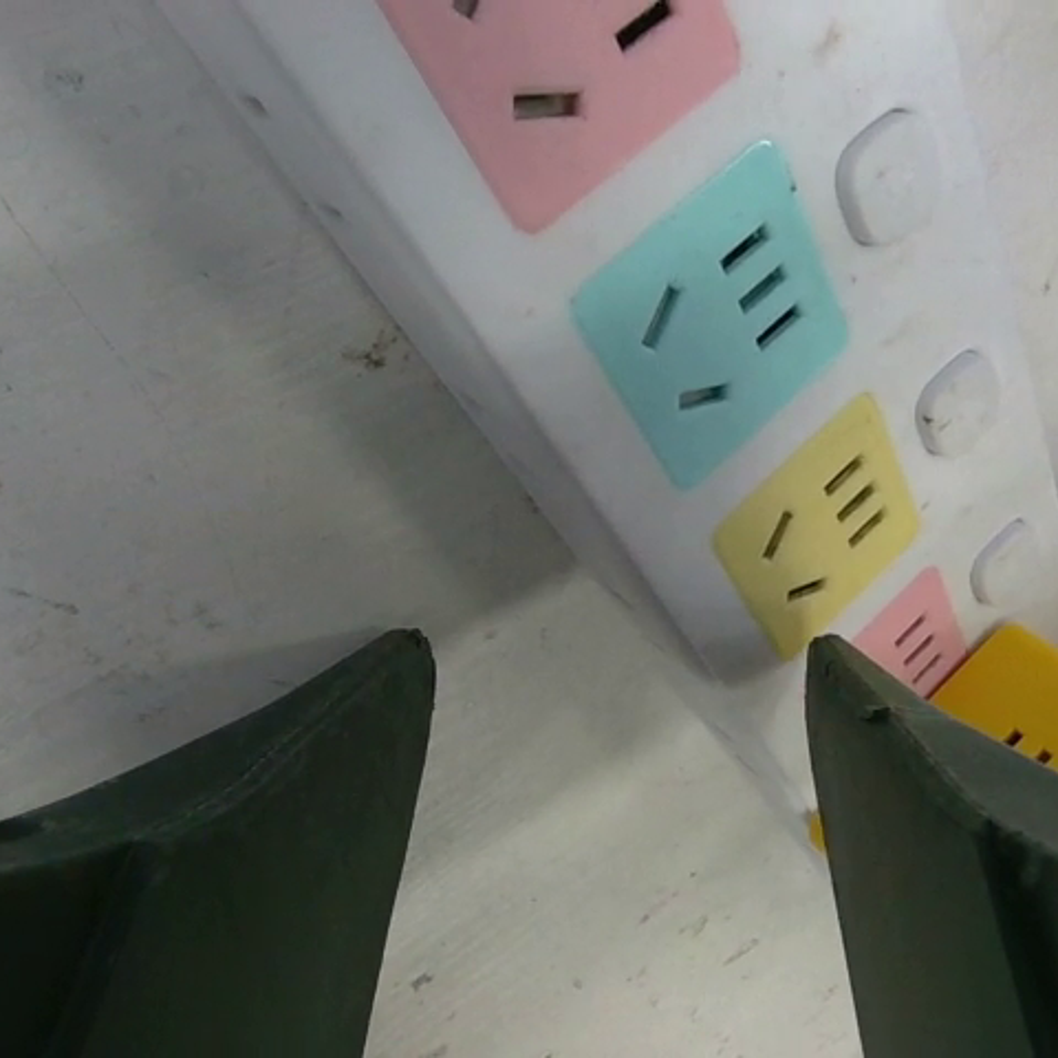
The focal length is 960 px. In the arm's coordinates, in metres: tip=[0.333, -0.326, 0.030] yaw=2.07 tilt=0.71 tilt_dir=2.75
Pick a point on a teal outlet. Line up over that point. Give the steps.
Teal outlet: pixel (708, 309)
Going straight down, the gripper lands at: (554, 596)
Offset right in the image ≈ 0.008 m
Offset up in the image ≈ 0.054 m
Image right, in the arm's axes = (cos(yaw), sin(yaw)) = (cos(2.07), sin(2.07)) = (-0.479, 0.878)
Image up, in the arm's axes = (-sin(yaw), cos(yaw)) = (-0.878, -0.479)
Move = offset right * image right + offset up * image up = 0.008 * (-0.479, 0.878) + 0.054 * (-0.878, -0.479) = (-0.051, -0.019) m
Goal = tip + move = (0.333, -0.326) + (-0.051, -0.019) = (0.282, -0.345) m
Length of the move = sqrt((-0.051)^2 + (-0.019)^2) = 0.054 m
Lined up to begin with (within 0.02 m)? 0.054 >= 0.02, so no
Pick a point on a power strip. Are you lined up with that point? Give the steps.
Power strip: pixel (642, 192)
Going straight down, the gripper lands at: (554, 596)
Offset right in the image ≈ -0.002 m
Offset up in the image ≈ 0.069 m
Image right, in the arm's axes = (cos(yaw), sin(yaw)) = (cos(2.07), sin(2.07)) = (-0.479, 0.878)
Image up, in the arm's axes = (-sin(yaw), cos(yaw)) = (-0.878, -0.479)
Move = offset right * image right + offset up * image up = -0.002 * (-0.479, 0.878) + 0.069 * (-0.878, -0.479) = (-0.060, -0.035) m
Goal = tip + move = (0.333, -0.326) + (-0.060, -0.035) = (0.273, -0.361) m
Length of the move = sqrt((-0.060)^2 + (-0.035)^2) = 0.069 m
Lined up (within 0.02 m)? 0.069 >= 0.02, so no
